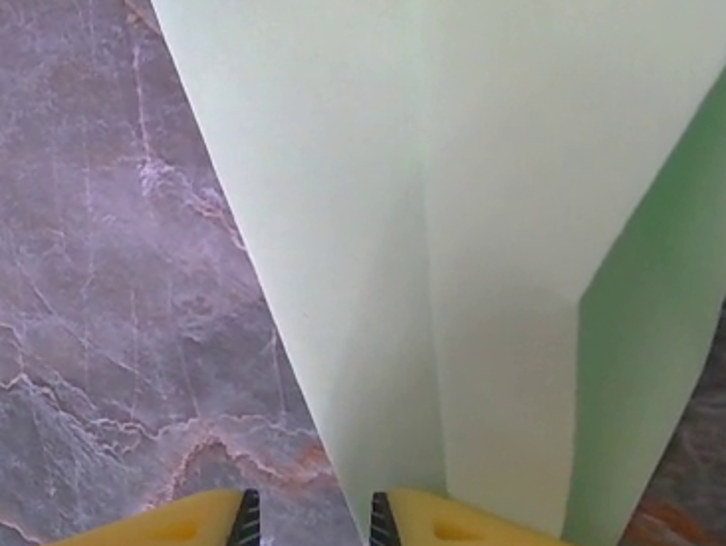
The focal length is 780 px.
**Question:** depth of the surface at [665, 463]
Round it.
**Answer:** I'd say 8cm.

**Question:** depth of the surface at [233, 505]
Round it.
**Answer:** I'd say 8cm.

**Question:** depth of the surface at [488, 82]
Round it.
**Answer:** I'd say 8cm.

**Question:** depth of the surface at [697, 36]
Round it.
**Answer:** I'd say 7cm.

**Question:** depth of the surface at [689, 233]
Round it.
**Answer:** I'd say 7cm.

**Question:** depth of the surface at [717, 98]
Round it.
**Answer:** I'd say 7cm.

